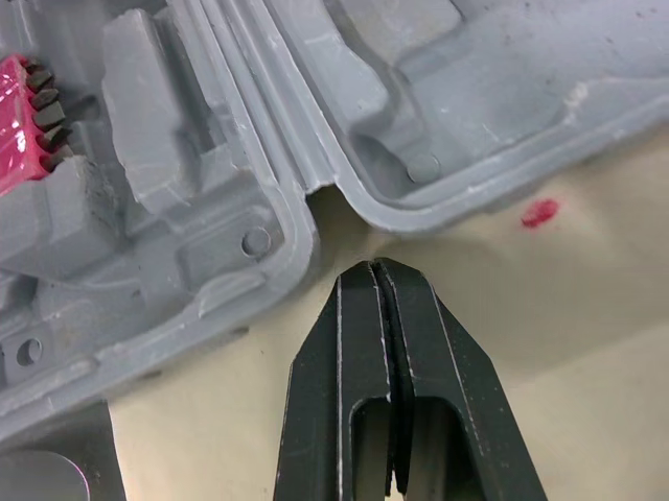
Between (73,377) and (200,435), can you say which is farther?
(200,435)

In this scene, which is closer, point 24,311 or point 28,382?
point 28,382

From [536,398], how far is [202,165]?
0.331 feet

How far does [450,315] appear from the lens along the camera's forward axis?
72 millimetres

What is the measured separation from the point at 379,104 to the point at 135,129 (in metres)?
0.063

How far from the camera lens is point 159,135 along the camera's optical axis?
10.3 cm

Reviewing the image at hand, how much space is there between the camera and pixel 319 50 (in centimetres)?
9.8

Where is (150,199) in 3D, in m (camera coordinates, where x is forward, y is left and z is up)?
(0.100, 0.046, 0.013)

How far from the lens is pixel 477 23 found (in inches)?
4.31

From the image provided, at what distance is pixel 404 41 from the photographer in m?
0.111

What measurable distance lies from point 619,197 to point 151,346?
113 mm

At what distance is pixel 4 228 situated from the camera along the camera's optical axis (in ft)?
0.338

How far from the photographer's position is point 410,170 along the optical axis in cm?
10.4

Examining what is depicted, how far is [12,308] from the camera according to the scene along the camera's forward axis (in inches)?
4.61

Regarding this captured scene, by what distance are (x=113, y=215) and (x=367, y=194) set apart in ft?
0.241

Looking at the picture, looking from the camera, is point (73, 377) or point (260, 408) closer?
point (73, 377)

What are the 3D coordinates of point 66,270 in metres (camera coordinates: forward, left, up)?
(0.110, 0.074, -0.005)

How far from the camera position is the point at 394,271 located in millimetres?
87

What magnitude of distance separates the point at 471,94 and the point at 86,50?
0.127 meters

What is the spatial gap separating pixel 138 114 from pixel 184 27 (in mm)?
27

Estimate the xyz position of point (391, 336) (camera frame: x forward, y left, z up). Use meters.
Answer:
(0.070, -0.009, -0.014)
